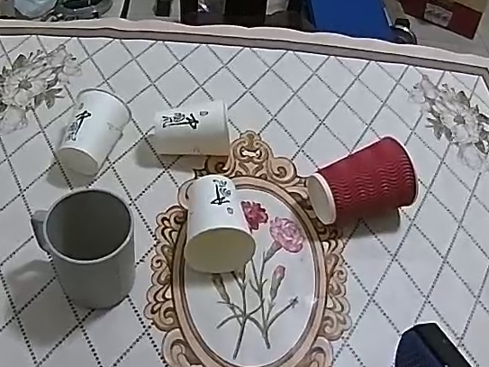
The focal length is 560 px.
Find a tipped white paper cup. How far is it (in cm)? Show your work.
Location: (215, 229)
Opposite edges: (216, 175), (221, 273)
Size in pixels = √((221 − 216)² + (273 − 175)²) = 98 px
Actual size ≈ 10.6 cm
Distance from the camera = focal length × actual size / size in pixels = 560 × 10.6 / 98 = 60.6 cm
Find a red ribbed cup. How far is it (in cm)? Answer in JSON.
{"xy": [361, 180], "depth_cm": 59.8}
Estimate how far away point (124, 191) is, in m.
0.672
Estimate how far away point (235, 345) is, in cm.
54.0
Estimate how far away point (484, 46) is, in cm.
216.6
